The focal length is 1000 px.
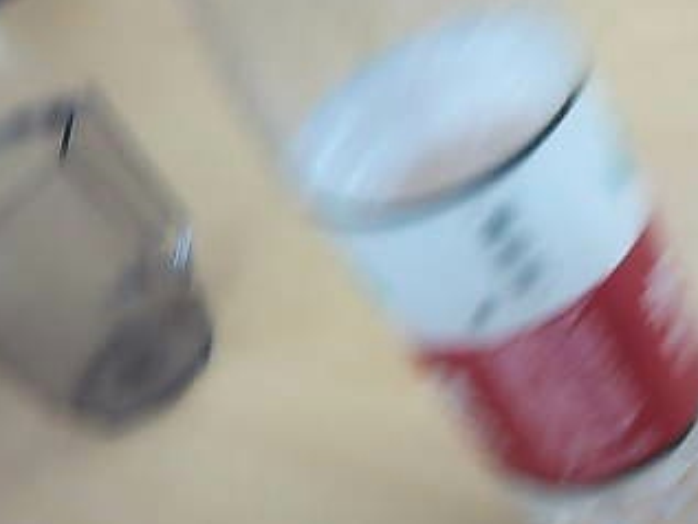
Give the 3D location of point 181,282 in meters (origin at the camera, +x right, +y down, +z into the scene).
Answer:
(-0.062, 0.007, 0.383)

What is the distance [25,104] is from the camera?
2.361ft

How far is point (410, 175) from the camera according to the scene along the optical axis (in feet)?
0.527

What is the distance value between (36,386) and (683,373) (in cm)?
24.1

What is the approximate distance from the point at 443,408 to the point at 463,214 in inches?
6.34

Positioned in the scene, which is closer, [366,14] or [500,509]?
[366,14]

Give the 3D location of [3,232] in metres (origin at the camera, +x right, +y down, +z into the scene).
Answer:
(-0.106, -0.010, 0.324)

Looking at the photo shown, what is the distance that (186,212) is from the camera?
49.1cm

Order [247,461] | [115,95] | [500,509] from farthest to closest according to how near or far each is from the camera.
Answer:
1. [115,95]
2. [247,461]
3. [500,509]

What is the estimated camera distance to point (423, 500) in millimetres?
292

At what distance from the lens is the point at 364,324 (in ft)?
1.192

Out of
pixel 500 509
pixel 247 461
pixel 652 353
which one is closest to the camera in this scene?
pixel 652 353

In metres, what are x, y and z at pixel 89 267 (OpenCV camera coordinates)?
(-0.086, 0.001, 0.347)

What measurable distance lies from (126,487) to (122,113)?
1.046ft

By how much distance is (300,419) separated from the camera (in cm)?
34.3

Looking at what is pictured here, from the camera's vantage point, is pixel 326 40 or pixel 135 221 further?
pixel 135 221

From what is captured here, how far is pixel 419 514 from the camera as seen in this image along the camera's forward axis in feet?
0.949

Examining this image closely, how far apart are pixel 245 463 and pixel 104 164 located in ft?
0.372

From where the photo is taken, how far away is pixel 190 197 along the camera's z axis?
1.640ft

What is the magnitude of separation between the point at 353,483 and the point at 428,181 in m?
0.170

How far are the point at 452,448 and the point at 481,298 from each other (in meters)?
0.135

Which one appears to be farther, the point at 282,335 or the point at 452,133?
the point at 282,335

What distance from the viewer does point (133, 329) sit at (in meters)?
0.366
